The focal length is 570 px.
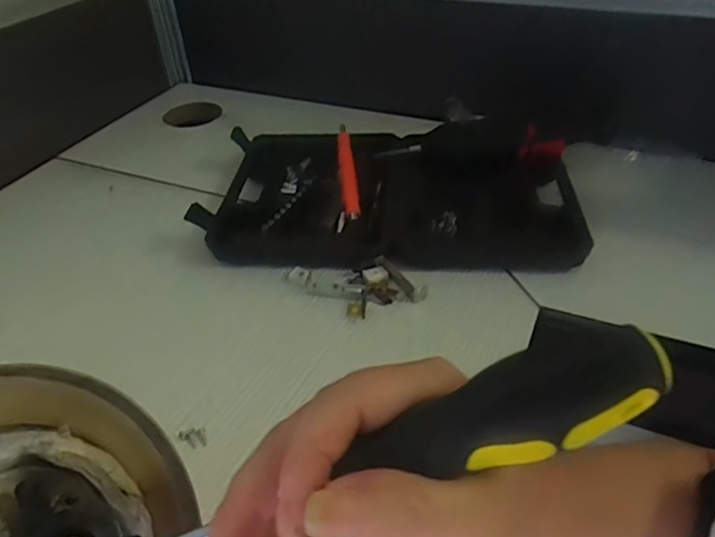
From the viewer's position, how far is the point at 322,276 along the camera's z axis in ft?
1.666

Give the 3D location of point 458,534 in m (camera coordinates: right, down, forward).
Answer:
(0.028, 0.074, 0.160)

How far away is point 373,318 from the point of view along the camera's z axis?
1.518 ft

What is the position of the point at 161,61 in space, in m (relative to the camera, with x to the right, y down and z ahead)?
(-0.294, -0.309, 0.855)

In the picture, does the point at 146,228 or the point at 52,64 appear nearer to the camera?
the point at 146,228

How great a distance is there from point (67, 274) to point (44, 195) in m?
0.143

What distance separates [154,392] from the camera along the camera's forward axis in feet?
1.363

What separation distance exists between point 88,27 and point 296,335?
61.8 cm

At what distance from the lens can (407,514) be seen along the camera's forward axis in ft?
0.495

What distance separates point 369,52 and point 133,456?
606 mm

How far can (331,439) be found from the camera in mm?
160

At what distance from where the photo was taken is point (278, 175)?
0.614 metres

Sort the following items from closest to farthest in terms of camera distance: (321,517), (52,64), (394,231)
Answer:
(321,517), (394,231), (52,64)

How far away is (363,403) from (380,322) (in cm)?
29.0

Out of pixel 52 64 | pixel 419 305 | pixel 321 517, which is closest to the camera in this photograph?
pixel 321 517

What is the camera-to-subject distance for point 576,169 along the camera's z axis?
1.915ft

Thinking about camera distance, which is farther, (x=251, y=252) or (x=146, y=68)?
(x=146, y=68)

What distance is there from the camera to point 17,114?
0.792 m

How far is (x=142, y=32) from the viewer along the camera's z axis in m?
0.825

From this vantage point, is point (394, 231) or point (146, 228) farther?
point (146, 228)

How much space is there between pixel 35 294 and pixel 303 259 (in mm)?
246

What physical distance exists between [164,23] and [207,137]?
23.2 cm

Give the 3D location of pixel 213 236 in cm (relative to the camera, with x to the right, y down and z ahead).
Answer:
(-13.2, -2.9, 52.6)
